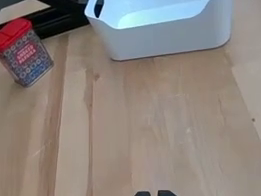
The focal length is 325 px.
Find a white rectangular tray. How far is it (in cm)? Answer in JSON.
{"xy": [165, 11], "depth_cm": 53.0}
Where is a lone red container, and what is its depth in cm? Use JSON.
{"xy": [21, 51], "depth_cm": 49.0}
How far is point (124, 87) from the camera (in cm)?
45.2
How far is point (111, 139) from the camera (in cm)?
40.1
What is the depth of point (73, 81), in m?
0.497
